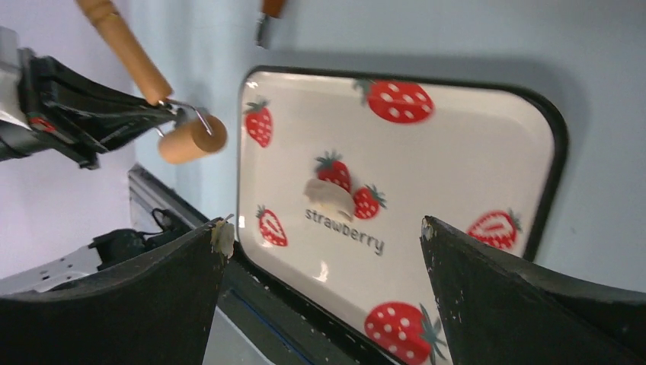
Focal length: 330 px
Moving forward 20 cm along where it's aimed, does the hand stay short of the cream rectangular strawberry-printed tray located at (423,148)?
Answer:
No
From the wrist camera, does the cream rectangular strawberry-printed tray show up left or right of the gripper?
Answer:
Right
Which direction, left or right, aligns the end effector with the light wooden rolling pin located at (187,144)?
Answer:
Left
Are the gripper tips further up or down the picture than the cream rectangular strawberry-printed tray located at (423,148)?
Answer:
Down
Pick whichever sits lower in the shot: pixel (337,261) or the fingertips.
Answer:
Pixel (337,261)
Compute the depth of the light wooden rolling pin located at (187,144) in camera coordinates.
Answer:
Approximately 33 cm
